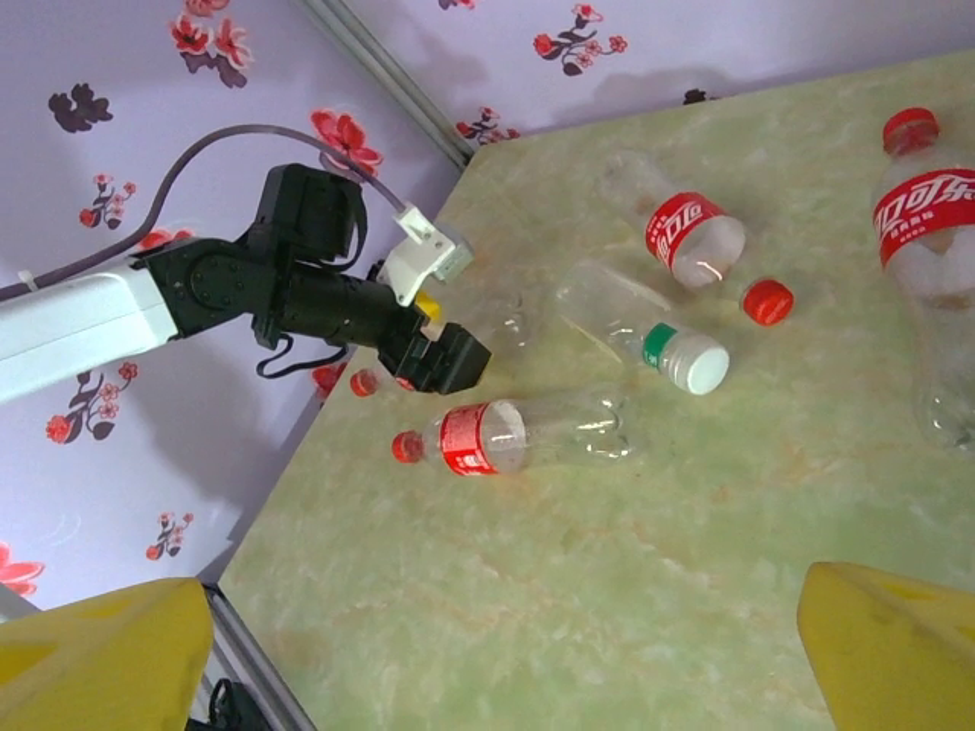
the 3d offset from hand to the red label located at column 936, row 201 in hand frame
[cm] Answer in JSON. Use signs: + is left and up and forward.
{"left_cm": -25.2, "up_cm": 1.7, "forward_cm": 27.5}
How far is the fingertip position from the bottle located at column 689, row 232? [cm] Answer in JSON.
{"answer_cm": 40.9}
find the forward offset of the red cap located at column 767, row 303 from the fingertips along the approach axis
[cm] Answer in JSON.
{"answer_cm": 31.4}
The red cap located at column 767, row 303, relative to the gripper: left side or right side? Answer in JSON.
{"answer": "right"}
